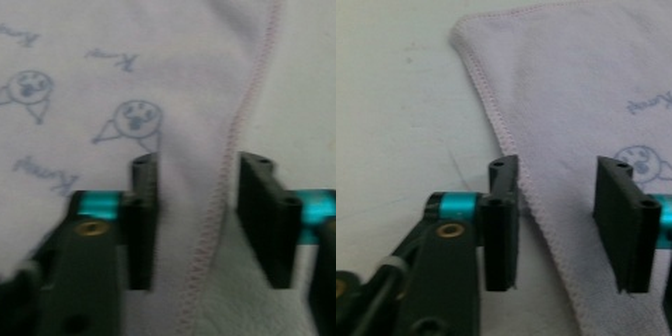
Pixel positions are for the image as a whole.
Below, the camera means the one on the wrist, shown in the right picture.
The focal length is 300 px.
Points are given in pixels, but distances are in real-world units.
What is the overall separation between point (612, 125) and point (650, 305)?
7.9 centimetres

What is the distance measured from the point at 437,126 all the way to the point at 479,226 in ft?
0.213

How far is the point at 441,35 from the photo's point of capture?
160mm

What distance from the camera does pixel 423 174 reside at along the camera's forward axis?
0.117 meters

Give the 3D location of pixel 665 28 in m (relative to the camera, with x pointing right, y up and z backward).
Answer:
(0.098, 0.085, -0.176)

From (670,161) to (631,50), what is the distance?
7.3 centimetres

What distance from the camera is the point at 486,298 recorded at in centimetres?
9.4

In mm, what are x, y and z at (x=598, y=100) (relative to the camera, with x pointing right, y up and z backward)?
(45, 32, -142)

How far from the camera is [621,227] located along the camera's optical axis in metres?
0.075

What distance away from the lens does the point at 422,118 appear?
131mm

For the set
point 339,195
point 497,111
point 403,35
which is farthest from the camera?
point 403,35

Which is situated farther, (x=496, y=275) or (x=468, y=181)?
(x=468, y=181)

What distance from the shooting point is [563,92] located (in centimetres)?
14.3

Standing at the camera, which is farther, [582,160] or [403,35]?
[403,35]

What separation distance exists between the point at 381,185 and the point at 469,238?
61 millimetres

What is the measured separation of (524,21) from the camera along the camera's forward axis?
0.171 m

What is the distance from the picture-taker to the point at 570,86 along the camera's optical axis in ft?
0.478
